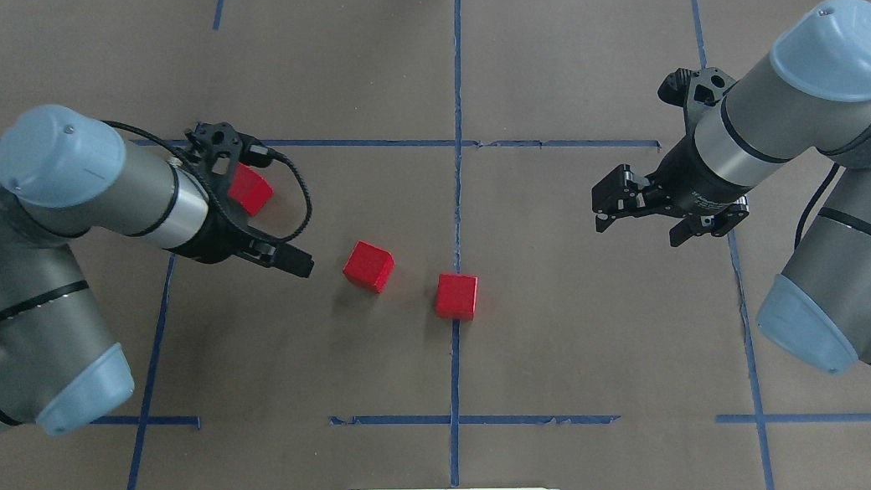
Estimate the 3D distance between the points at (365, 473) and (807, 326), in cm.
54.1
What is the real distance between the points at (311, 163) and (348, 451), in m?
0.41
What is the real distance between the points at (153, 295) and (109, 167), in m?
0.42
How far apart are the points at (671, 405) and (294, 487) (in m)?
0.49
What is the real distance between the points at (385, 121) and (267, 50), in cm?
23.8
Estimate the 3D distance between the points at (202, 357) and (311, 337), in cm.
14.6
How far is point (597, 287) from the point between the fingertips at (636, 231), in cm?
17.3
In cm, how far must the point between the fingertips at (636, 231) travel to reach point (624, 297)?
18.0
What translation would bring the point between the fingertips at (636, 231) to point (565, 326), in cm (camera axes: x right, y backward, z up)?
-5.9, -13.0, -13.3
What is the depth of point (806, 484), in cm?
73.4
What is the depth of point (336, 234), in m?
0.85
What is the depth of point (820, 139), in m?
0.43
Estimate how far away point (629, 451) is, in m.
0.74
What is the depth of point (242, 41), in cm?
95.6
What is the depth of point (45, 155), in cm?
41.8
